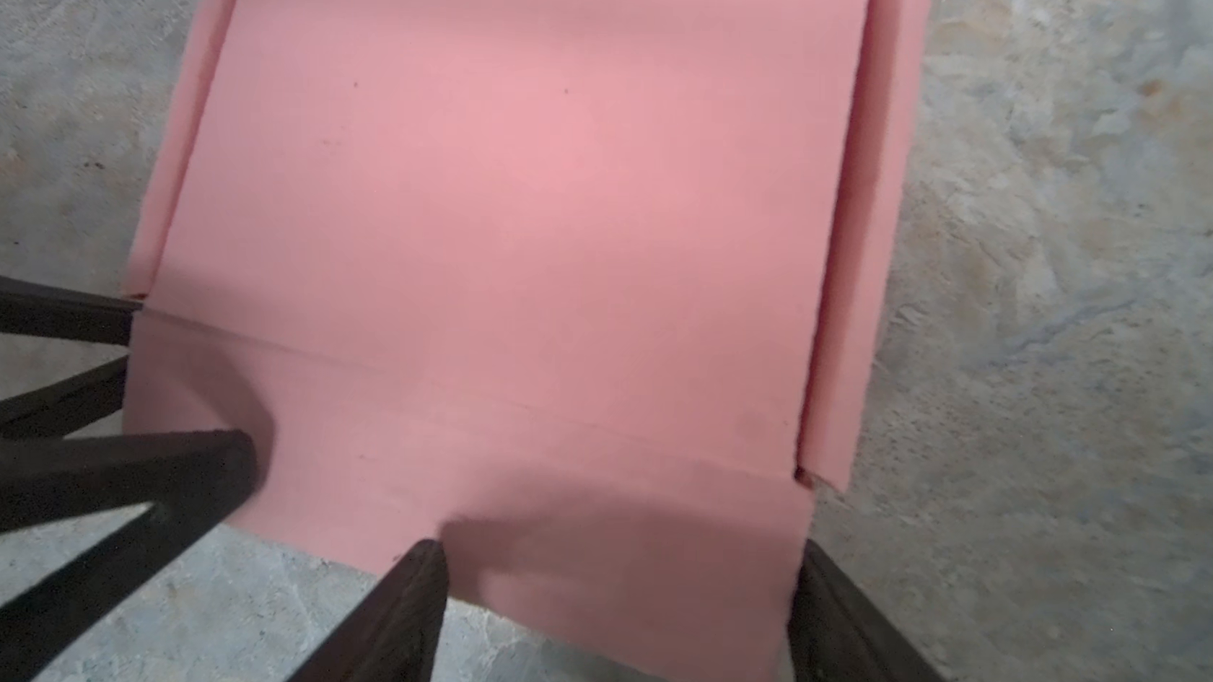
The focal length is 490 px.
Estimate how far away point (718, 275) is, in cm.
8.9
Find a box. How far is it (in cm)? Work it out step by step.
Position in the image: (537, 138)
Edges: (153, 175), (880, 312)
Span in the image = √((880 − 153)² + (312 − 175)²) = 740 px
Real span ≈ 15.8 cm
Distance from the camera = focal length × real span / span in the image = 490 × 15.8 / 740 = 10.5 cm
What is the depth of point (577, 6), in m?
0.102
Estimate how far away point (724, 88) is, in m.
0.093
